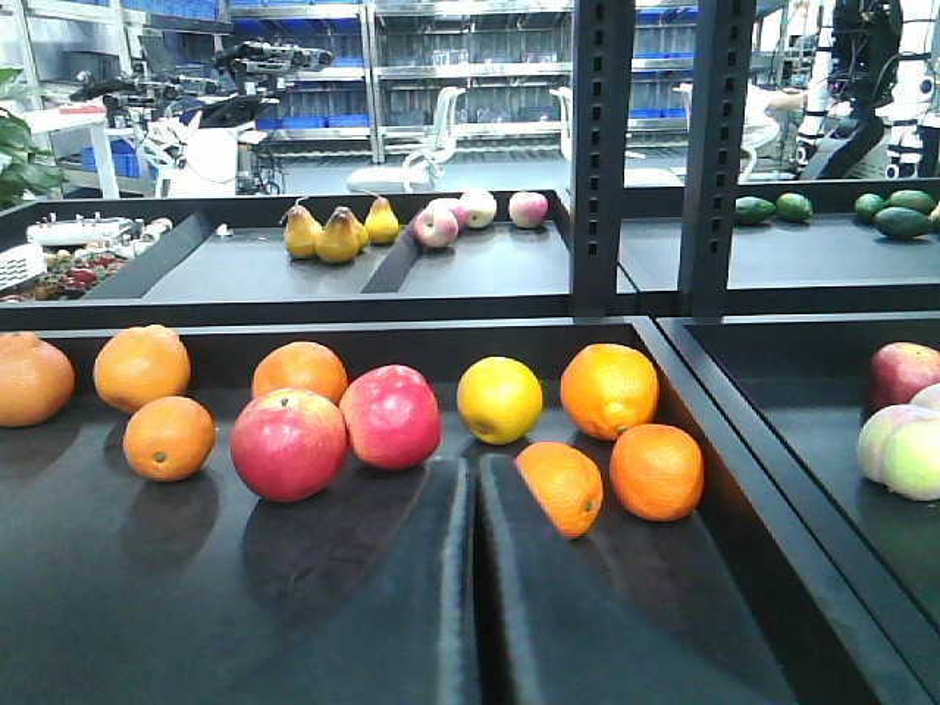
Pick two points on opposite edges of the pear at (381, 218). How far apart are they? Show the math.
Real size ≈ 9.4 cm
Edges: (381, 197), (381, 243)
Size in pixels = 243 − 197 = 46 px
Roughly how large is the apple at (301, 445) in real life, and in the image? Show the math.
Real size ≈ 9.5 cm
Edges: (231, 445), (347, 445)
Size in pixels = 347 − 231 = 116 px
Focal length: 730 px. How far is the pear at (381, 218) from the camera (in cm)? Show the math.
Distance from the camera = focal length × real size ÷ size in pixels = 730 × 9.4 ÷ 46 = 149.2 cm
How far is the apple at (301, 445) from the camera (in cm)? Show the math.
Distance from the camera = focal length × real size ÷ size in pixels = 730 × 9.5 ÷ 116 = 59.8 cm
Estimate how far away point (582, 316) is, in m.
0.873
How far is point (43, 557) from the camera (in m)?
0.565
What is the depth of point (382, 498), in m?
0.630
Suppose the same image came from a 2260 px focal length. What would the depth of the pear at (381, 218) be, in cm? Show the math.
Distance from the camera = focal length × real size ÷ size in pixels = 2260 × 9.4 ÷ 46 = 461.8 cm
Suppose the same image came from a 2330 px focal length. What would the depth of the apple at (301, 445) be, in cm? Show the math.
Distance from the camera = focal length × real size ÷ size in pixels = 2330 × 9.5 ÷ 116 = 190.8 cm
